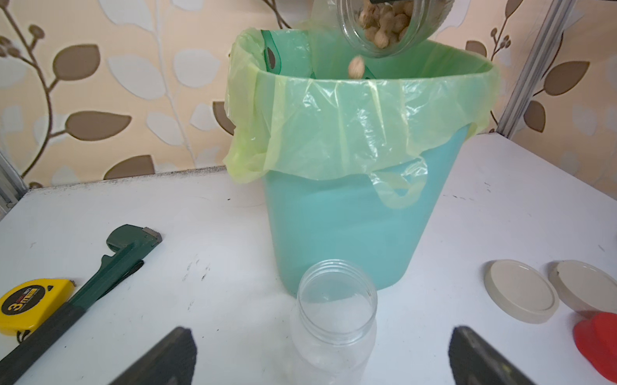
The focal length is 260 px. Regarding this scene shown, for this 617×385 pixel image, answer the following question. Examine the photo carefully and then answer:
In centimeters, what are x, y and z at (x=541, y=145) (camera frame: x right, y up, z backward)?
(64.6, 12.2, -67.9)

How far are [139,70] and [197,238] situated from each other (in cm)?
30.0

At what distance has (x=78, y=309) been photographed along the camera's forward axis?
0.313 metres

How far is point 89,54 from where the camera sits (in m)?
0.446

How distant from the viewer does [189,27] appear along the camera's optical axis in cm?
45.5

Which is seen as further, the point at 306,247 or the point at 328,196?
the point at 306,247

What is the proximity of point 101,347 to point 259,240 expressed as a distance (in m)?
0.207

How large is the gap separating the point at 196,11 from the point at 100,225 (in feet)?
1.198

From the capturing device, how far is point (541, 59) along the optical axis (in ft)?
2.089

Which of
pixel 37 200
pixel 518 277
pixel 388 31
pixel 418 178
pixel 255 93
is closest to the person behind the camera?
pixel 418 178

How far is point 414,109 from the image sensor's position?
161mm

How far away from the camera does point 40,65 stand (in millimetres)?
441

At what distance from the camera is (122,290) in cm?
34.5

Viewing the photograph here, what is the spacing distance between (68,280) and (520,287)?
577 millimetres

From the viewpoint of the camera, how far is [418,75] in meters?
0.295

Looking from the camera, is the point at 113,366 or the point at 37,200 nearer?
the point at 113,366

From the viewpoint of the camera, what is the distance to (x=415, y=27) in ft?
0.754

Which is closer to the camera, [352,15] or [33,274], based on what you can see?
[352,15]

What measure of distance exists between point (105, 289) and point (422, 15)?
1.474ft

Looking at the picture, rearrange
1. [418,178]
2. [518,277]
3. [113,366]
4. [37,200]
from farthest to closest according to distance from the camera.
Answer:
1. [37,200]
2. [518,277]
3. [113,366]
4. [418,178]

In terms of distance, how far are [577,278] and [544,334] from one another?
10.4 centimetres

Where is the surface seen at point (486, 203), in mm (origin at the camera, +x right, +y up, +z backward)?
(345, -19, -482)

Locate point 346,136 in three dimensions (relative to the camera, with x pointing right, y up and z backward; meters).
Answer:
(0.025, 0.034, -0.165)
